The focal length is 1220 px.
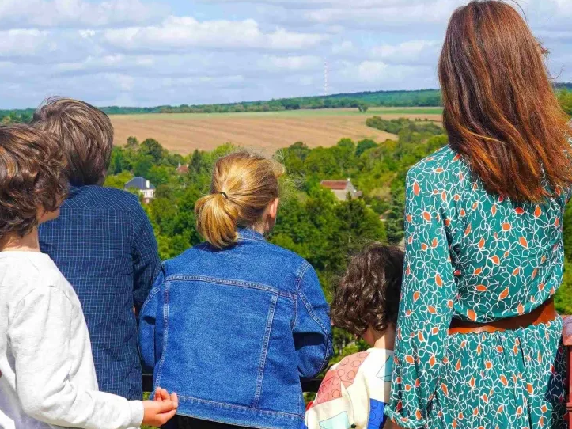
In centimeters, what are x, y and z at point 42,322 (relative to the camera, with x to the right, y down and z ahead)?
(-59, 26, 307)

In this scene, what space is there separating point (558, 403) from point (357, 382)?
1.89 feet

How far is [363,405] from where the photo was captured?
353 centimetres

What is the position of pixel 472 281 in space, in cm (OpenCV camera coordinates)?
(48, 17, 316)

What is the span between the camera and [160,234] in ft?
245

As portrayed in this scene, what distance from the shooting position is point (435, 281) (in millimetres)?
3099

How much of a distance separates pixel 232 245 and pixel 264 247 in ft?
0.32

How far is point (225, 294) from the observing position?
3599mm

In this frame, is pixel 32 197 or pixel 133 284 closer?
pixel 32 197

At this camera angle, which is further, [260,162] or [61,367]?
[260,162]

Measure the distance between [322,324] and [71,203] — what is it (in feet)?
2.71

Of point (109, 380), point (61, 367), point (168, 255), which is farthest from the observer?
point (168, 255)

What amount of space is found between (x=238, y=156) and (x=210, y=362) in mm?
619

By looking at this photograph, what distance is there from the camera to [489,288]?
316 centimetres

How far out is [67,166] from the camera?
12.2 feet

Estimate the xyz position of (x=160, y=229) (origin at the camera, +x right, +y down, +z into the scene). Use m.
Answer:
(-7.79, 0.95, 78.11)

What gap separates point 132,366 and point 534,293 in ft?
4.08

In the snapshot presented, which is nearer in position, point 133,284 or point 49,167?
point 49,167

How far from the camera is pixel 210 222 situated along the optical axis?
140 inches

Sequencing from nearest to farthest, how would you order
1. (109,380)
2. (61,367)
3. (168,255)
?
(61,367) → (109,380) → (168,255)

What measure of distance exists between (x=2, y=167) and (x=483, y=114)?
1.20 metres

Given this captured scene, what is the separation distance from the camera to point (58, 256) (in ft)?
12.0

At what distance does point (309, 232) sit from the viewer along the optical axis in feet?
243
